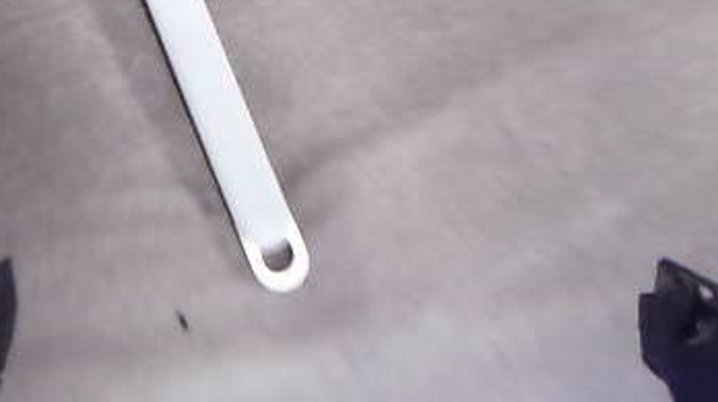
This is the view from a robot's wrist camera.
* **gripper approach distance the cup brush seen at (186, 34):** 8 in
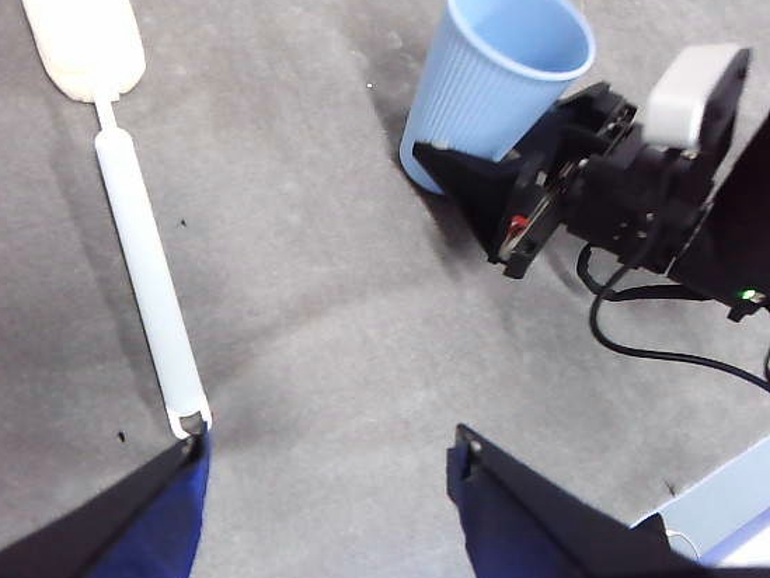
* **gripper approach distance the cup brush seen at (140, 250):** 8 in
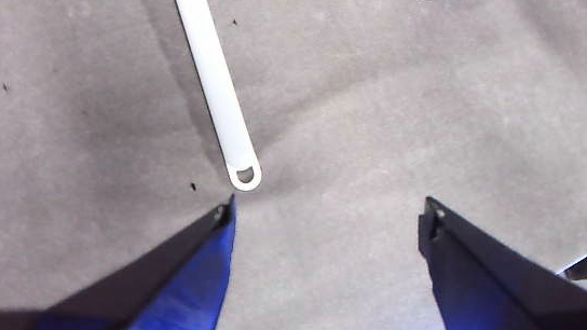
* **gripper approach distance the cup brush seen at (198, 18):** 8 in
